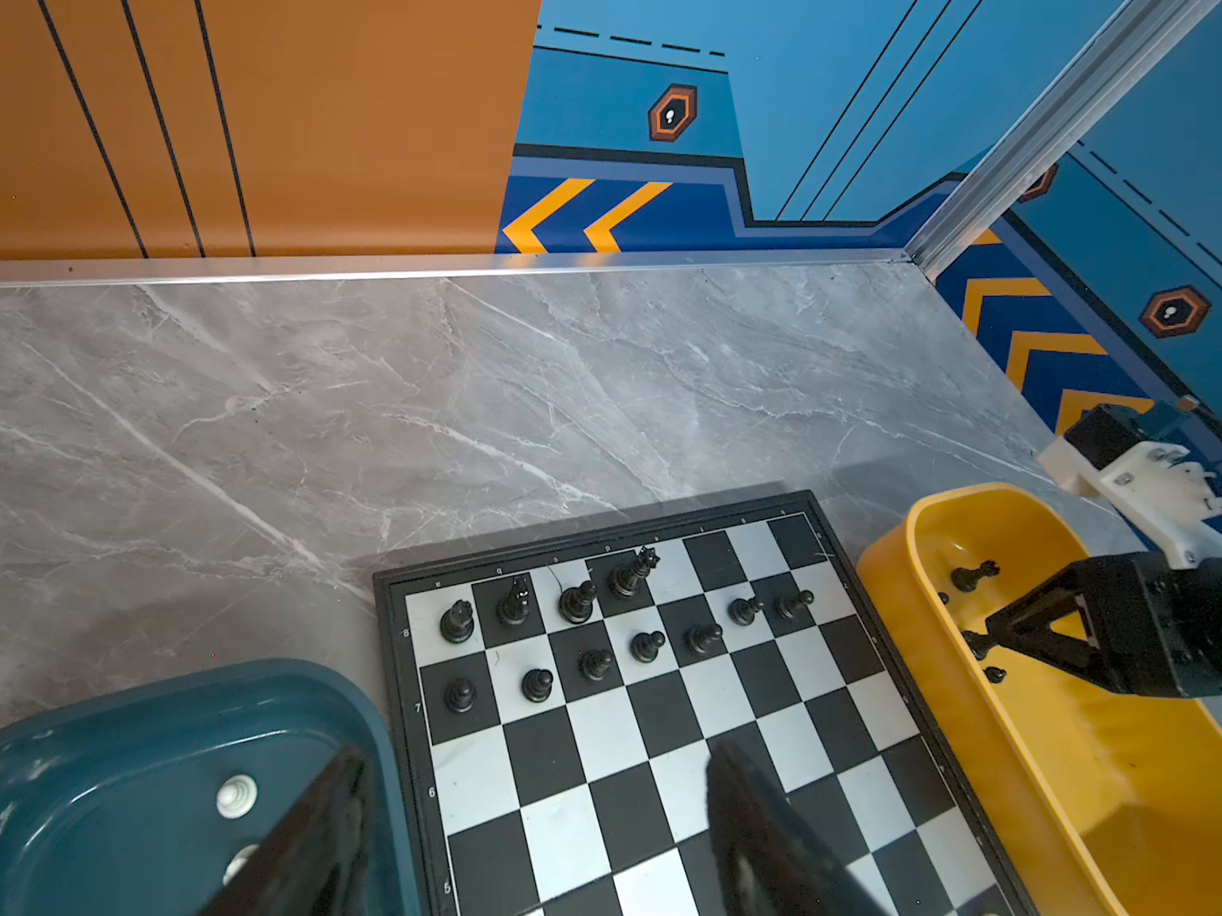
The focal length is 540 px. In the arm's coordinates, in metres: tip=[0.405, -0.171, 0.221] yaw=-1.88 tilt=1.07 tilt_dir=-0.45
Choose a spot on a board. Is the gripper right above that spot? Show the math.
Board: at (557, 824)
Going straight down, the gripper lands at: (434, 821)
Gap right in the image ≈ 0.057 m
Gap up in the image ≈ -0.002 m
Image right, in the arm's axes = (cos(yaw), sin(yaw)) = (cos(-1.88), sin(-1.88)) = (-0.304, -0.953)
Image up, in the arm's axes = (-sin(yaw), cos(yaw)) = (0.953, -0.304)
Move = gap right × image right + gap up × image up = 0.057 × (-0.304, -0.953) + (-0.002) × (0.953, -0.304) = (-0.019, -0.054) m
Goal = tip + move = (0.405, -0.171) + (-0.019, -0.054) = (0.386, -0.225) m
Length of the move = √((-0.019)² + (-0.054)²) = 0.057 m
Lined up (within 0.02 m)? 0.057 ≥ 0.02, so no
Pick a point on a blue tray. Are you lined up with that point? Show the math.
Blue tray: at (64, 843)
Going straight down, the gripper lands at: (434, 821)
Gap right in the image ≈ -0.150 m
Gap up in the image ≈ -0.008 m
Image right, in the arm's axes = (cos(yaw), sin(yaw)) = (cos(-1.88), sin(-1.88)) = (-0.304, -0.953)
Image up, in the arm's axes = (-sin(yaw), cos(yaw)) = (0.953, -0.304)
Move = gap right × image right + gap up × image up = -0.150 × (-0.304, -0.953) + (-0.008) × (0.953, -0.304) = (0.038, 0.145) m
Goal = tip + move = (0.405, -0.171) + (0.038, 0.145) = (0.443, -0.026) m
Length of the move = √(0.038² + 0.145²) = 0.150 m
Lined up (within 0.02 m)? 0.150 ≥ 0.02, so no
